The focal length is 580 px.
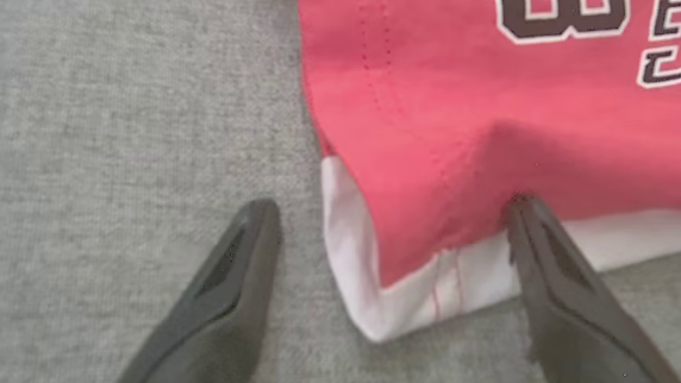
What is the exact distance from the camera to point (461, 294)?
9.9cm

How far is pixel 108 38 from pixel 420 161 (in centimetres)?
6.3

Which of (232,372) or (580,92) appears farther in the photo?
(580,92)

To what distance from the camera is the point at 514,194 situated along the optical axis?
101 millimetres

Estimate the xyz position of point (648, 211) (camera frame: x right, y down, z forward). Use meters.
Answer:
(0.064, 0.004, 0.117)

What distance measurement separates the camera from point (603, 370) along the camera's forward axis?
7.0 centimetres

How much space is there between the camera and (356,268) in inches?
3.81

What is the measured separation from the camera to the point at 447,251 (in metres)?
0.097

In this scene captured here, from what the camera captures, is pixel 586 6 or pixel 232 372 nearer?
pixel 232 372

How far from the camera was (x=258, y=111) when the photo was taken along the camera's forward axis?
0.111m

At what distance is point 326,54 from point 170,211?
4.1 cm

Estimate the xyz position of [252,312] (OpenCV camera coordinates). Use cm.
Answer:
(-1.2, 1.7, 8.6)

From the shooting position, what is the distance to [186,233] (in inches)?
3.81

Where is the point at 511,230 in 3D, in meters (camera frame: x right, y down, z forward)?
(0.029, 0.007, 0.097)

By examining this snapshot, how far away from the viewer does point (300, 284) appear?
97mm

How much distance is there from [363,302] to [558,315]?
3.1cm

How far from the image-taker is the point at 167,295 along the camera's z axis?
3.61 inches

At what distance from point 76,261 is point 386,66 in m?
0.063

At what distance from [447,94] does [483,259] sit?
1.29 inches

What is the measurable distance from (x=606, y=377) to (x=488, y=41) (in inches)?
2.71
